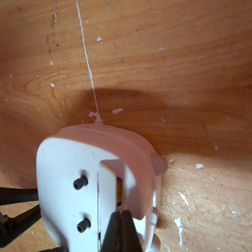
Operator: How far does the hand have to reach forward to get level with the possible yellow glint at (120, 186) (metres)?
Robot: 0.008 metres.
